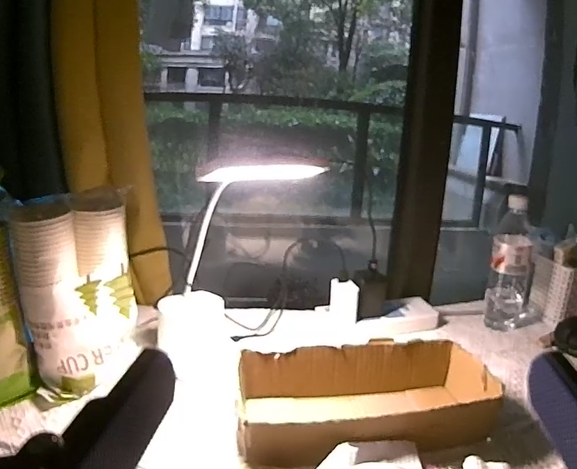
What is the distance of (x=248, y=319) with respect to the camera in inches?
25.56

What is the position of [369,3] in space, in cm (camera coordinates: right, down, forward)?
(13.5, -41.9, 68.2)

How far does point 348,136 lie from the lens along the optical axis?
755mm

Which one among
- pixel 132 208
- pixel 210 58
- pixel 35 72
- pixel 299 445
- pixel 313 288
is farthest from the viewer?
pixel 313 288

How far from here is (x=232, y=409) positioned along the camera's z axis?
1.467 ft

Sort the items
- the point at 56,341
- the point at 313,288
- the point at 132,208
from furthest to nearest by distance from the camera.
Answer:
the point at 313,288, the point at 132,208, the point at 56,341

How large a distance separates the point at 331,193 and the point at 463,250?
12.68 inches

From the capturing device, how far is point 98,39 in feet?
1.585

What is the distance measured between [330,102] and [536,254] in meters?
0.464

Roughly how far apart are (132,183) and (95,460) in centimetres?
55.7

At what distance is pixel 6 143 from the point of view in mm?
499

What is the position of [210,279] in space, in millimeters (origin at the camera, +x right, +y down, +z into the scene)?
(-144, 81, 769)

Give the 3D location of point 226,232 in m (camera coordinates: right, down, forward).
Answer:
(-0.113, -0.004, 0.774)

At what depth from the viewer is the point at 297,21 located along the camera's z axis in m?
0.679

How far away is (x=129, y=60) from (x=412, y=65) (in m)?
0.480

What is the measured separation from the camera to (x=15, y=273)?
39.0 cm

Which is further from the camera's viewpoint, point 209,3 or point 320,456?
point 209,3

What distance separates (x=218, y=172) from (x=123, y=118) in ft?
0.873

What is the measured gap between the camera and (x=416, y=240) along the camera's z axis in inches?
29.37

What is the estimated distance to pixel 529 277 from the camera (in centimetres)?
70.0

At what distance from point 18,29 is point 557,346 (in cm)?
90.5

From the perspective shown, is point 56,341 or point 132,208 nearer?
point 56,341
